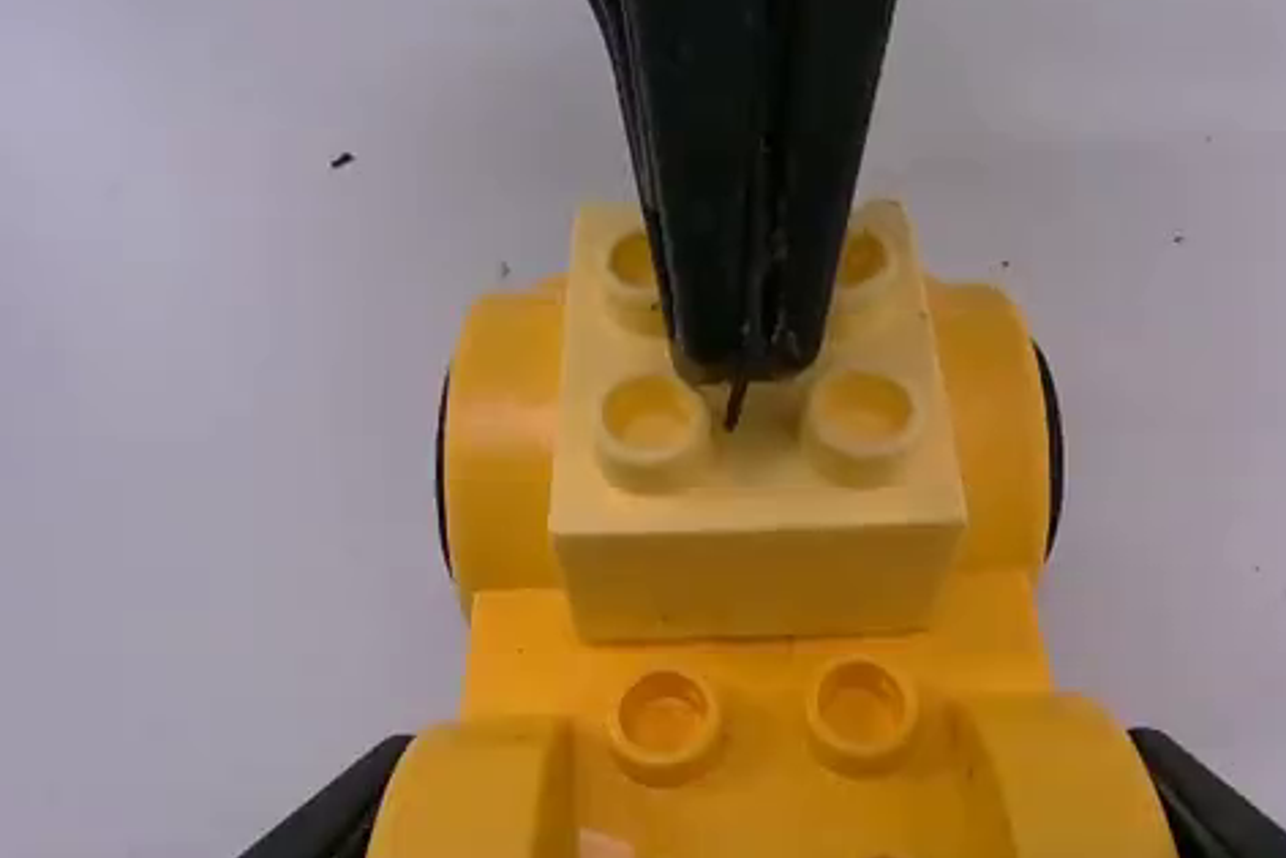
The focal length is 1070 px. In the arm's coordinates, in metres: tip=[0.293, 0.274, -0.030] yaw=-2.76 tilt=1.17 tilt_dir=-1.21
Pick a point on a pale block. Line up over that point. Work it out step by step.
Pale block: at (756, 592)
Where the gripper would land: (787, 796)
Error right in the picture ≈ -0.003 m
Error up in the picture ≈ 0.010 m
Picture right, in the arm's axes = (cos(yaw), sin(yaw)) = (cos(-2.76), sin(-2.76)) = (-0.928, -0.372)
Picture up, in the arm's axes = (-sin(yaw), cos(yaw)) = (0.372, -0.928)
Move = error right × picture right + error up × picture up = -0.003 × (-0.928, -0.372) + 0.010 × (0.372, -0.928) = (0.007, -0.008) m
Target = tip + move = (0.293, 0.274) + (0.007, -0.008) = (0.300, 0.266) m
Length of the move = √(0.007² + (-0.008)²) = 0.011 m
Lined up to begin with (within 0.02 m)? 0.011 < 0.02, so yes
